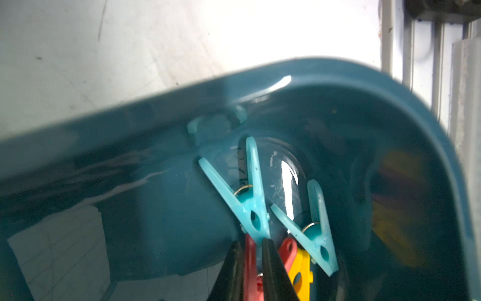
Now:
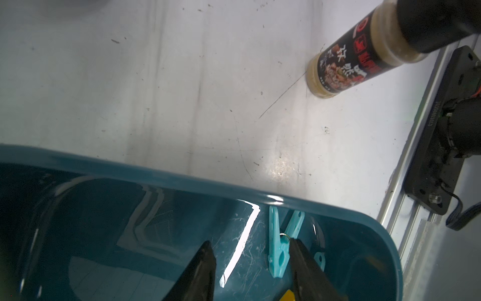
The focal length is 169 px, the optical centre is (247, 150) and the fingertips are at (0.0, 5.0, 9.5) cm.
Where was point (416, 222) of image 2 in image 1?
[445, 53]
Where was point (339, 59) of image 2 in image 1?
out of view
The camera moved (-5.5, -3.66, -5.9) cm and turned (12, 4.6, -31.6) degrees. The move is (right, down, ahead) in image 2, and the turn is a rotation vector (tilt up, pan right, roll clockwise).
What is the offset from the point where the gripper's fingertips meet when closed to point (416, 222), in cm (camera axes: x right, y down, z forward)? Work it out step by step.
Match in image 1: (445, 53)
Lens distortion: small, but non-square pixels can throw off triangulation
Depth ~ 20.5 cm
Right of the camera ~ 20.4 cm
Down from the camera ~ 8.2 cm
From the fingertips = (right, down, depth) - fingertips = (20.4, 8.2, 20.5) - (0.0, 5.0, 9.5) = (20.4, 3.2, 11.0) cm
Between the fingers? no
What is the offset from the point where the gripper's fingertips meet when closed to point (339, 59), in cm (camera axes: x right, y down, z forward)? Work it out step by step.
Match in image 1: out of view, so can't triangulate
Depth ~ 12.1 cm
Right of the camera ~ 6.5 cm
Down from the camera ~ -6.1 cm
From the fingertips = (right, down, depth) - fingertips = (6.5, -6.1, 12.1) - (0.0, 5.0, 9.5) = (6.5, -11.1, 2.6) cm
Between the fingers? no
